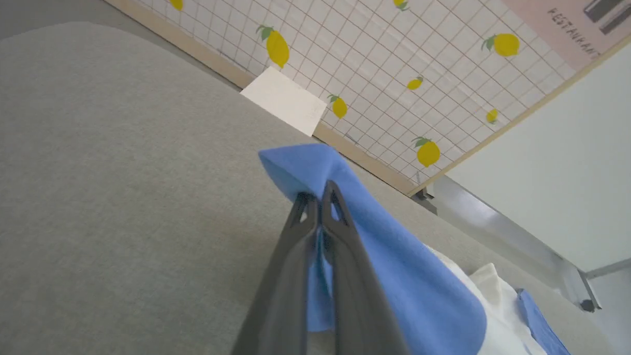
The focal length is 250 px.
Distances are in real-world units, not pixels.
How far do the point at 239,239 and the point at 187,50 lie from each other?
88.3 centimetres

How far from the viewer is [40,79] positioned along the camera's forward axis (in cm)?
21.0

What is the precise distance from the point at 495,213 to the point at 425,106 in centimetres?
79.8

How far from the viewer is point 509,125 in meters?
0.74

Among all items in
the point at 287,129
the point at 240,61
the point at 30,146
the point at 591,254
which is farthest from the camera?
the point at 591,254

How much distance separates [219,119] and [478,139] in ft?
2.61

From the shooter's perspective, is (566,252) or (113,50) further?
(566,252)

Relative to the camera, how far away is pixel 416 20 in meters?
0.62

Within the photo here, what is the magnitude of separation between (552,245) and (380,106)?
47.47 inches

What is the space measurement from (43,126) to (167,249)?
0.468ft

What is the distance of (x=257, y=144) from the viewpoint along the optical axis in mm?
293

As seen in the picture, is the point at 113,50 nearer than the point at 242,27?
Yes

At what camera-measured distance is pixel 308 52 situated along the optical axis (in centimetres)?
74.4

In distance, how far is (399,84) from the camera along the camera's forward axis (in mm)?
741

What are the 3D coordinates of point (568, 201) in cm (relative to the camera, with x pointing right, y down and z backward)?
(107.1, 10.3, -106.1)

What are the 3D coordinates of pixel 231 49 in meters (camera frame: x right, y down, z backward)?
(-0.274, -0.416, -0.804)

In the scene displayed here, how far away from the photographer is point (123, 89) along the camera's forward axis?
0.25 metres

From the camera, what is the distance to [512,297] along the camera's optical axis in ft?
1.09

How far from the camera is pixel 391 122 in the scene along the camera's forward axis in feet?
2.73

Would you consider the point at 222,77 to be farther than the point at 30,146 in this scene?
Yes

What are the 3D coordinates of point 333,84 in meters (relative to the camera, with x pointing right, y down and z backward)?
(0.056, -0.294, -0.793)

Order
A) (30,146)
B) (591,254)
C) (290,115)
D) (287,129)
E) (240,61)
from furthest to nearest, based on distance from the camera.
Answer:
(591,254) > (240,61) > (290,115) > (287,129) > (30,146)

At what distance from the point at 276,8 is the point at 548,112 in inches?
37.47
